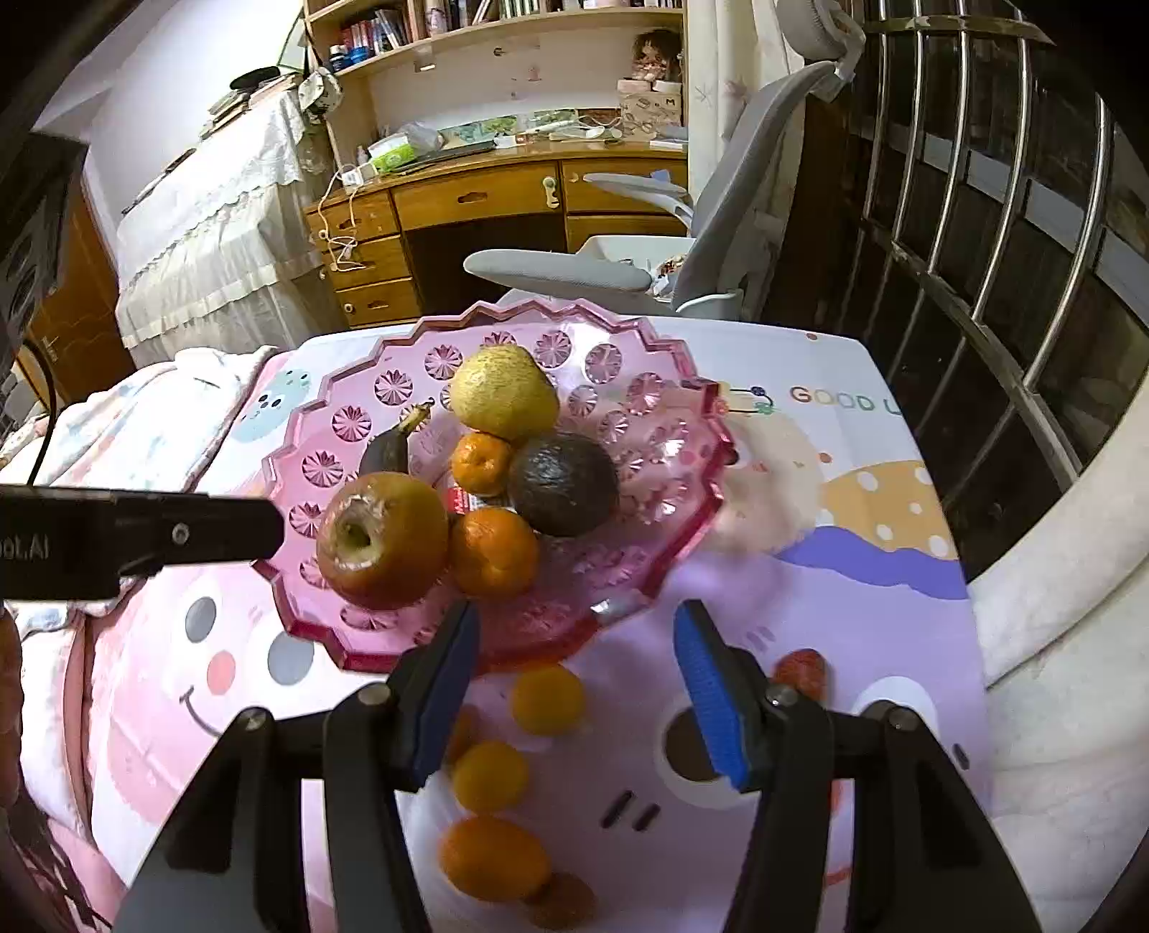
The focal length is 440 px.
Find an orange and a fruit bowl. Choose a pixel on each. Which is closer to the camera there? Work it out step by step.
Orange: pixel (492, 552), depth ≈ 19.6 cm
Fruit bowl: pixel (632, 390), depth ≈ 27.6 cm
Comparison: 19.6 < 27.6
Closer: orange
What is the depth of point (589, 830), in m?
0.159
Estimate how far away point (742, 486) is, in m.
0.273
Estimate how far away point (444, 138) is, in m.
1.201
